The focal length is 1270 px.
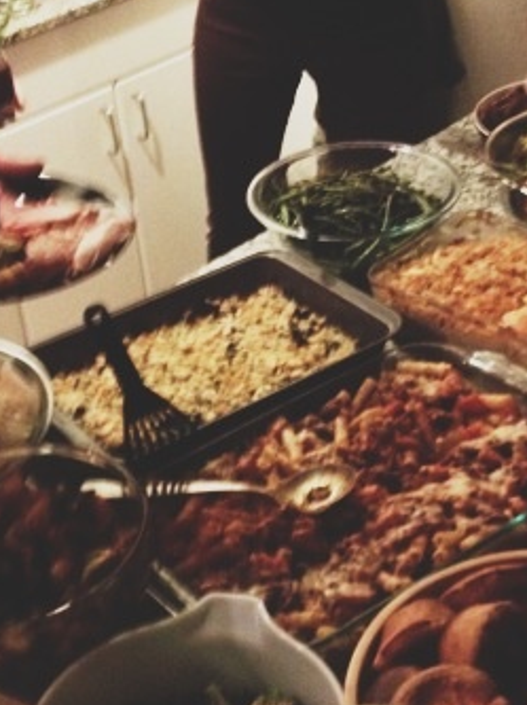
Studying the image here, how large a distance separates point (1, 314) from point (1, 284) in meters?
1.74

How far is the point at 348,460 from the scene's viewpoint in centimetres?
131

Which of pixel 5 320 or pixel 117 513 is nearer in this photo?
pixel 117 513

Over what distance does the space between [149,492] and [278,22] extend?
1445 mm

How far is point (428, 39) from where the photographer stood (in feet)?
8.68

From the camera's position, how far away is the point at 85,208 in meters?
1.50

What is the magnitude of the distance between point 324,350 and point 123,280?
76.7 inches

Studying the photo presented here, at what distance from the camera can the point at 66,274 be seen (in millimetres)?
1388

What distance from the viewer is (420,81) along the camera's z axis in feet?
8.67

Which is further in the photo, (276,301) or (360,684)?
(276,301)

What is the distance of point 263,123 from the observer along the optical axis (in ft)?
8.50

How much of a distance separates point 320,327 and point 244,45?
111 cm

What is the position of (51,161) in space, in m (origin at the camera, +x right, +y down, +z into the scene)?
(-0.51, -0.46, 3.09)

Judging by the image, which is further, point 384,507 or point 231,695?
point 384,507

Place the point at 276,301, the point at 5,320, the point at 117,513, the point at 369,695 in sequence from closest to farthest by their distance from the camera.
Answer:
the point at 369,695 < the point at 117,513 < the point at 276,301 < the point at 5,320

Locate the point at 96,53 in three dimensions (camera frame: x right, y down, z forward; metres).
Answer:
(-0.41, -0.73, 3.10)

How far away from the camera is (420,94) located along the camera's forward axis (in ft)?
8.74

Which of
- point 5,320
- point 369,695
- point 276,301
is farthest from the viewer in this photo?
point 5,320

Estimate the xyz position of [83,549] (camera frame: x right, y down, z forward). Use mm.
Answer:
(-153, 168, 1086)

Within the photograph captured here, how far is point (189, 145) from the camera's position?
11.2ft

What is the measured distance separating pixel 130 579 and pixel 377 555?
242 mm

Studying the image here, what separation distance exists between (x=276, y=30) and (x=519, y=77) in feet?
3.36

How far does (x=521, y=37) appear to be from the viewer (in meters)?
3.25
